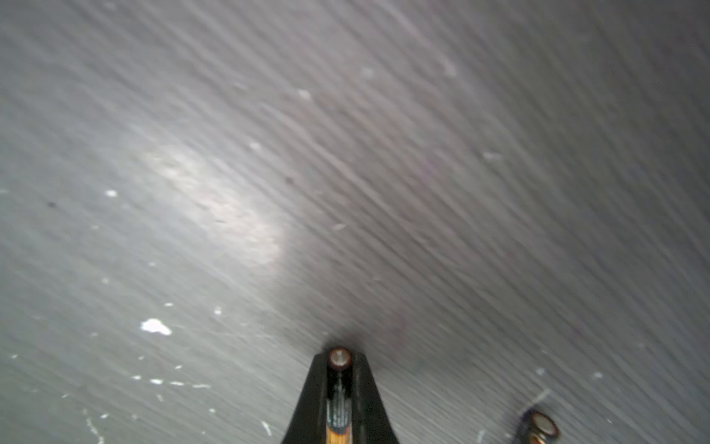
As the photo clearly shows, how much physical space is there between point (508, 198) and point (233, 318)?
3.99 inches

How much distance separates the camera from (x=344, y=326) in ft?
0.304

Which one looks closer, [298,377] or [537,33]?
[537,33]

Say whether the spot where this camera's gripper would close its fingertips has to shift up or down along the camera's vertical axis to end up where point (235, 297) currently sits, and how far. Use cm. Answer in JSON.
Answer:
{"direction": "up", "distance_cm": 2.6}

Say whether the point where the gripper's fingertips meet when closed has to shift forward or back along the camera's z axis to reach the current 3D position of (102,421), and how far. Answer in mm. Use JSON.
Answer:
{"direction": "forward", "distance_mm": 23}

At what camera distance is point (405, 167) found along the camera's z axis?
2.86 inches

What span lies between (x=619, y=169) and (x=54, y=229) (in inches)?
7.02

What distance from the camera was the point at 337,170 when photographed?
0.074 meters

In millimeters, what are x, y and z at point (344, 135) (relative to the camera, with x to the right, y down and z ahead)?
(1, -24, 71)

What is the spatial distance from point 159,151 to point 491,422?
159 millimetres

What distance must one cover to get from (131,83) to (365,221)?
0.247 feet

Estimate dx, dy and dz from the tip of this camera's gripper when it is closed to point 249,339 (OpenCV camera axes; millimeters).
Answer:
(-34, -9, 2)

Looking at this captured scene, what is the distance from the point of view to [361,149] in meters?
0.072

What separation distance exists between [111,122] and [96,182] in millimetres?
20

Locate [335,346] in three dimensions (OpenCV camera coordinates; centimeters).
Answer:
(-0.1, 4.4, 9.6)

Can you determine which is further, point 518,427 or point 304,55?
point 518,427

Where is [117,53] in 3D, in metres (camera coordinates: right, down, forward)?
(-0.059, -0.043, 0.066)

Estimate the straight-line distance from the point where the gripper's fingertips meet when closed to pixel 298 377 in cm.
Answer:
1.9

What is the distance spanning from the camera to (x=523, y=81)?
0.064m

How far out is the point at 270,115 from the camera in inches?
2.75

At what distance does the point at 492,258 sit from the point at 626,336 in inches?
2.36

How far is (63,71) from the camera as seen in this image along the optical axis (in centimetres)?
6.8

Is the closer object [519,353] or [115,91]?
[115,91]

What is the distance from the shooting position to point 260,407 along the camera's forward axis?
109 mm

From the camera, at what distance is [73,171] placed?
0.254 feet
